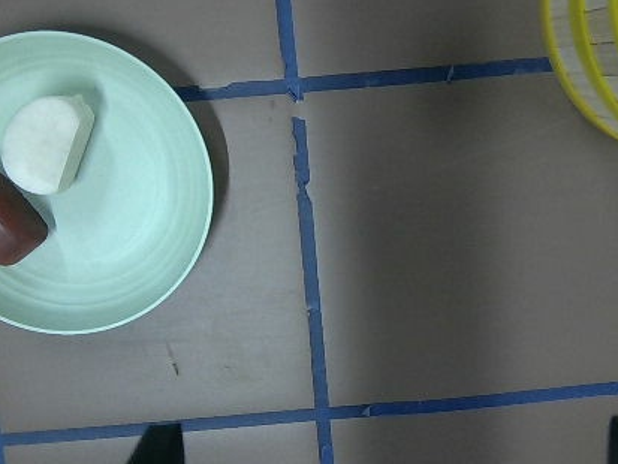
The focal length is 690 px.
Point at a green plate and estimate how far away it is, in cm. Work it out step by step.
Position in the image: (129, 225)
Opposite edges: (57, 32), (57, 333)
Apparent size = 333 - 32 = 301 px
Physical size ≈ 20.0 cm
Distance = focal length * physical size / apparent size = 690 * 20.0 / 301 = 45.8 cm
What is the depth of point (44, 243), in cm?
47.9
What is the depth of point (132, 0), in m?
0.457
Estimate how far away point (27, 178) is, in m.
0.432
